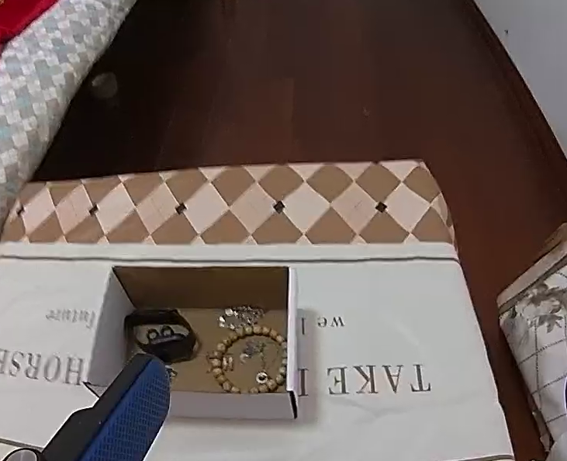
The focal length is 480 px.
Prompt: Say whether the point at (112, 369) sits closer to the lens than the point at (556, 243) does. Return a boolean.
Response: True

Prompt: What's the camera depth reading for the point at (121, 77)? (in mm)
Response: Along the camera's viewing axis, the point at (121, 77) is 1588 millimetres out.

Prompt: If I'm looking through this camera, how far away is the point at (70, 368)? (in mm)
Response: In this image, the depth of the point at (70, 368) is roughly 448 millimetres.

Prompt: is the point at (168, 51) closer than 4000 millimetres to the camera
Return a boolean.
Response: True

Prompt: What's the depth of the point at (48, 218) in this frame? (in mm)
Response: From where the picture was taken, the point at (48, 218) is about 579 millimetres away.

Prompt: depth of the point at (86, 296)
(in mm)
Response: From where the picture was taken, the point at (86, 296) is about 502 millimetres away.

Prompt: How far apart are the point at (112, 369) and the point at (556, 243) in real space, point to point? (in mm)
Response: Taking depth into account, the point at (112, 369) and the point at (556, 243) are 703 millimetres apart.

